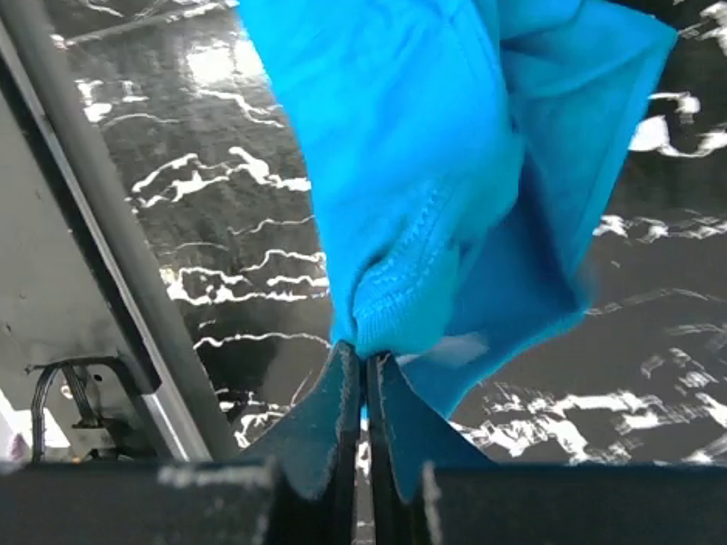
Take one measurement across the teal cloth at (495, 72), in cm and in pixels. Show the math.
Actual span ≈ 13.3 cm
Opposite edges: (303, 152), (639, 13)
Apparent span = sqrt((639 - 303)^2 + (152 - 13)^2) = 364 px
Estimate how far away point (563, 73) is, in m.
0.235
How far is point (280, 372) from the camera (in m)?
0.361
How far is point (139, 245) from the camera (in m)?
0.336
